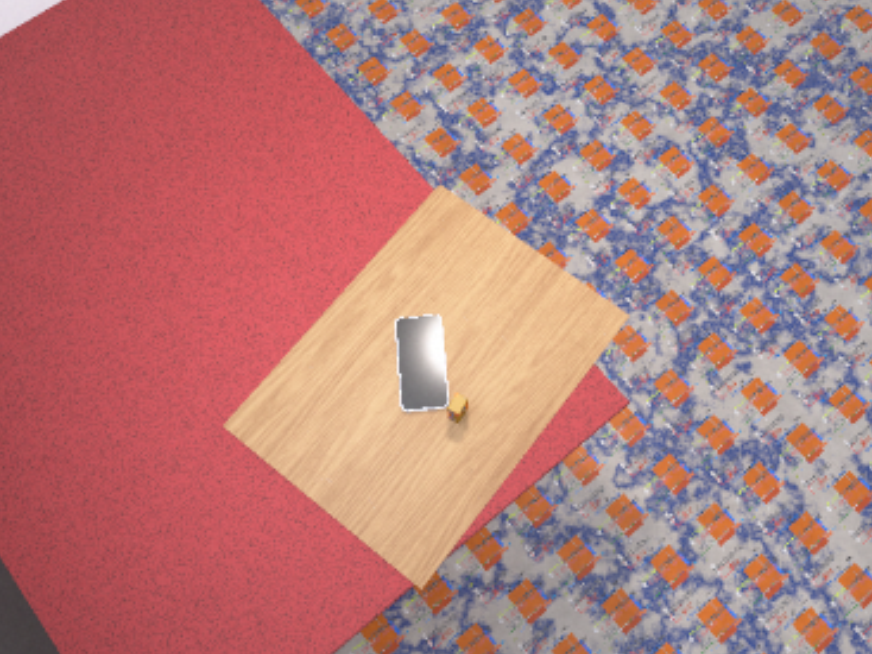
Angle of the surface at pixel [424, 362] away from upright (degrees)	90
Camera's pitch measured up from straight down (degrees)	21
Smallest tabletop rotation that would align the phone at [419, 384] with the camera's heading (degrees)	0
